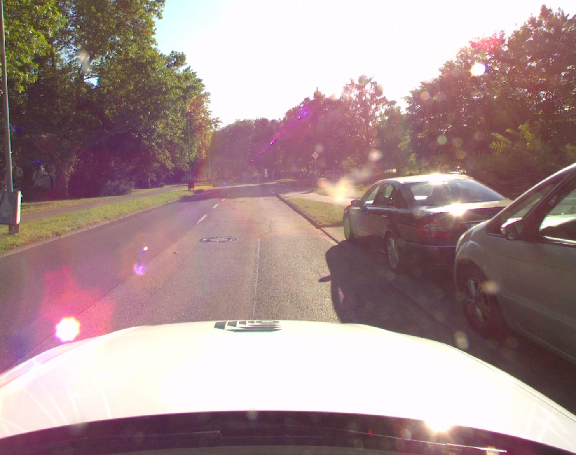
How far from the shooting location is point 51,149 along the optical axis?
2304 cm

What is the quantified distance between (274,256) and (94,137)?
31.4m

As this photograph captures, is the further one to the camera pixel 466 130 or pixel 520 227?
pixel 466 130

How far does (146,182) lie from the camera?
194 feet

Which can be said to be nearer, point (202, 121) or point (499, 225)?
point (499, 225)

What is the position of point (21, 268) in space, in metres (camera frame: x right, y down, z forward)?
(-5.05, 0.78, 7.18)

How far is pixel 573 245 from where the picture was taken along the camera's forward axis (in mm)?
3027

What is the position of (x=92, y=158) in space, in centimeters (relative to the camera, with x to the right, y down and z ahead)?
(-1795, -617, 3425)

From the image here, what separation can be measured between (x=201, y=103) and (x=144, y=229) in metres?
45.7

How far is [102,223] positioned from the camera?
567 inches

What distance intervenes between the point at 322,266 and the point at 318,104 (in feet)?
164

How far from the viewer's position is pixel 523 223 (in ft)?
10.9

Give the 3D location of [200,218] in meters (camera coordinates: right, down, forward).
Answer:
(-3.31, -0.36, 14.63)

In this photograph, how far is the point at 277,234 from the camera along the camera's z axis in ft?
34.2

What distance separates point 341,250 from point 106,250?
16.3 feet

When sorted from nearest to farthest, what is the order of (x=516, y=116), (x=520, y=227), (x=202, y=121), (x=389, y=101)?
(x=520, y=227), (x=516, y=116), (x=202, y=121), (x=389, y=101)

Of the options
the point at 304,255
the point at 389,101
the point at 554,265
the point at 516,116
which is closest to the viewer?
the point at 554,265

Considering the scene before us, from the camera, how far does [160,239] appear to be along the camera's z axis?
33.2 feet

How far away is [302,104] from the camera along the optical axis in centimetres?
5505

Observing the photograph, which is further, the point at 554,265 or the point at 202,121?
the point at 202,121

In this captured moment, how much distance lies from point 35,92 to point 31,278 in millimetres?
27719

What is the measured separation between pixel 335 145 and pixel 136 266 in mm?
48788

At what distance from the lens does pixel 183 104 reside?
1233 inches
